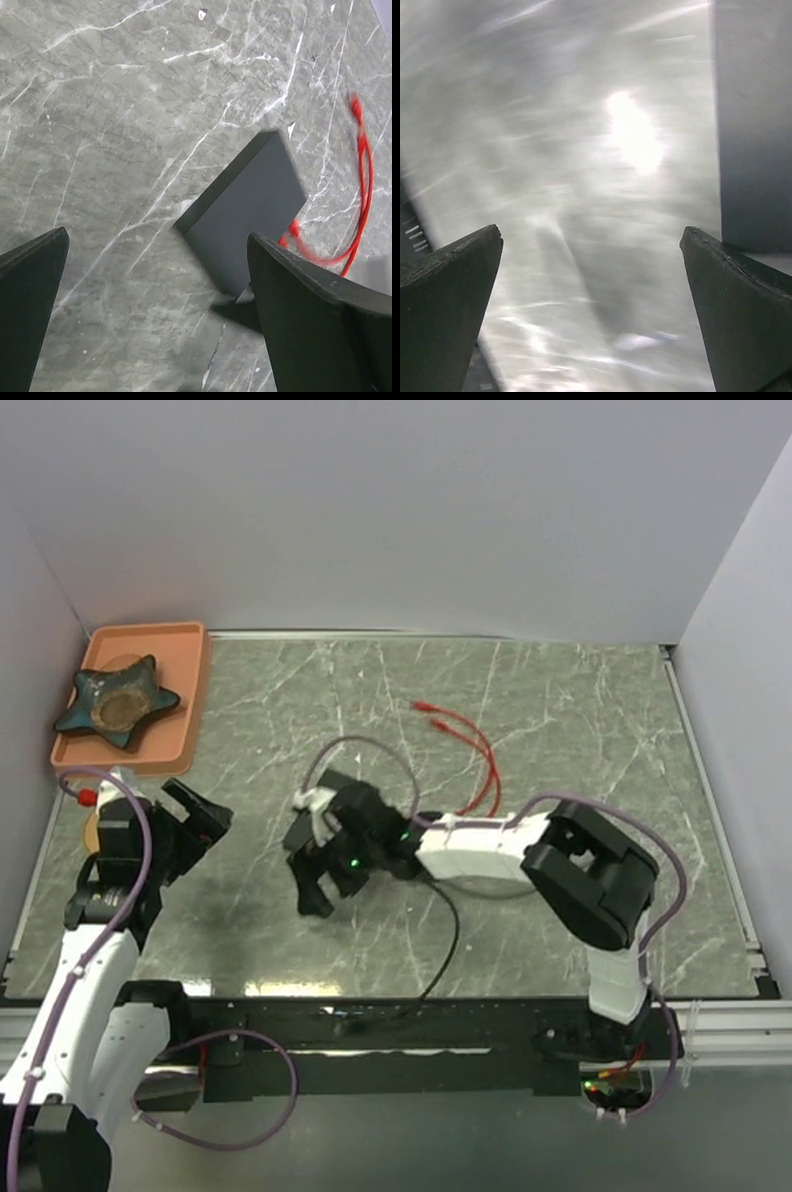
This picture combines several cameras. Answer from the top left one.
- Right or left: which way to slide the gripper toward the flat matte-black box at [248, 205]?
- right
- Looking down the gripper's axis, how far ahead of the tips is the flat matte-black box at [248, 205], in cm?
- about 12.7 centimetres
